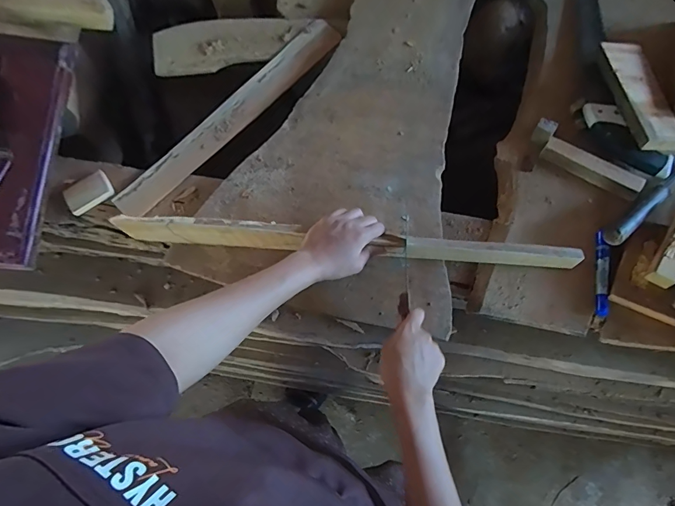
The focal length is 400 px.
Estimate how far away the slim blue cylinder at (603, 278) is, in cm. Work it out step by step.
Endpoints: (602, 231), (600, 325)
Real size ~ 14.2 cm
Size in pixels = sqrt((602 - 600)**2 + (325 - 231)**2) = 94 px
Distance = focal length * real size / size in pixels = 400 * 14.2 / 94 = 60.4 cm
